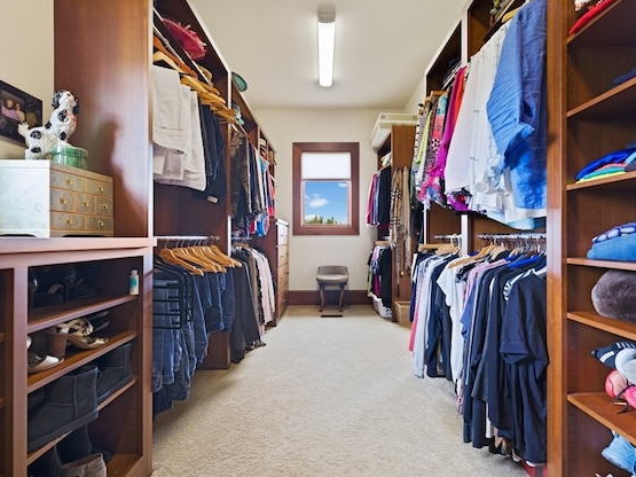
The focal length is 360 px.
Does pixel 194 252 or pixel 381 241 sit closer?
pixel 194 252

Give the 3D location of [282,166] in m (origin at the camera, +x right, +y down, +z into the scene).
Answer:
(-0.52, -1.07, 5.42)

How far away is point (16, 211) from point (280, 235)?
3.28m

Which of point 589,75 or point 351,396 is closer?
point 589,75

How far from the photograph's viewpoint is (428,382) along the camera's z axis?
2483mm

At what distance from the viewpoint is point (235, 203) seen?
9.39ft

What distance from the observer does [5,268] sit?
907 mm

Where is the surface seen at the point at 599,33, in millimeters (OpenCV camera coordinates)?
(911, -660, 1148)

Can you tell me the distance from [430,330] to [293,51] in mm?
3126

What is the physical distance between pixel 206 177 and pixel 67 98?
89cm

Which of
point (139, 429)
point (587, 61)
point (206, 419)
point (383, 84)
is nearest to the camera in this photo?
point (587, 61)

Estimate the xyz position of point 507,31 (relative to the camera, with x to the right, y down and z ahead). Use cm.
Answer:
(74, -81, 141)

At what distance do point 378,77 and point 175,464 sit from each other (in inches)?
167

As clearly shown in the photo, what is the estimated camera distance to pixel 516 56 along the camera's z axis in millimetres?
1300

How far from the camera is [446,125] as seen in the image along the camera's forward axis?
196cm

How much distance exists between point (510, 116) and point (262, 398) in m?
2.00

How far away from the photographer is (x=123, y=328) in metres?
1.50

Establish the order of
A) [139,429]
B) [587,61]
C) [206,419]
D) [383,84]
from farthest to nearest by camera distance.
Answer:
[383,84] → [206,419] → [139,429] → [587,61]

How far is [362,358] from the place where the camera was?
300cm

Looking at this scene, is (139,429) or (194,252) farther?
(194,252)

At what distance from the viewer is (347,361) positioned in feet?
9.58

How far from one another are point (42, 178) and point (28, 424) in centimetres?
73

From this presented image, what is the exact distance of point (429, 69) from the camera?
270 cm
